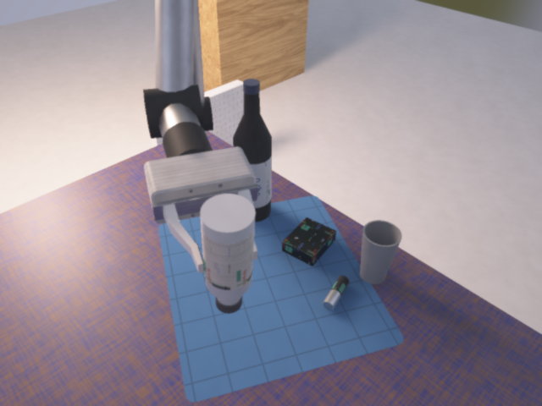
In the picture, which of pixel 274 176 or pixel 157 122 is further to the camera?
pixel 274 176

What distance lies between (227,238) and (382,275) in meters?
0.494

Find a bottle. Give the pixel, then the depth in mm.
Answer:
(256, 146), 839 mm

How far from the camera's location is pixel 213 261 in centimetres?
42.1

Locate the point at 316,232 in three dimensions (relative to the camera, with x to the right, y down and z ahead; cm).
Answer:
(9.0, 5.8, 89.6)

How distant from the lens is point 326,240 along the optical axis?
87.7cm

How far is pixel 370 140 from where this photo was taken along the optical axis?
108.35 inches

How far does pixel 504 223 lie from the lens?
7.161 ft

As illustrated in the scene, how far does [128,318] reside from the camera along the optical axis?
2.519ft

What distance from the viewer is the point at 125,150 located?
8.670 feet

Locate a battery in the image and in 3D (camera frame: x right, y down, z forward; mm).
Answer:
[335, 293], at (114, 158, 788)

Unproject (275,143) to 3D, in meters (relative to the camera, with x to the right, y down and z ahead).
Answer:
(0.028, -0.362, 2.718)

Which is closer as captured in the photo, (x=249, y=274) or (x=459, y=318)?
(x=249, y=274)

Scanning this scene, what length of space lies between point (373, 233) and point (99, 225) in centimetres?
56.4

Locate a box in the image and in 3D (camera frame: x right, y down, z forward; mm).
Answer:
[308, 241], at (73, 75, 875)

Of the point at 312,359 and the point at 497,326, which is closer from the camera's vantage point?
the point at 312,359

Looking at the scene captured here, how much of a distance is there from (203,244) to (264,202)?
0.518m

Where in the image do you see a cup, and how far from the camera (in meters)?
[378, 254], 0.769 meters

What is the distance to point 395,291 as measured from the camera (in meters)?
0.819

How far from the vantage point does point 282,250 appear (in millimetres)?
892

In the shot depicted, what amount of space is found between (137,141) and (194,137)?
90.13 inches
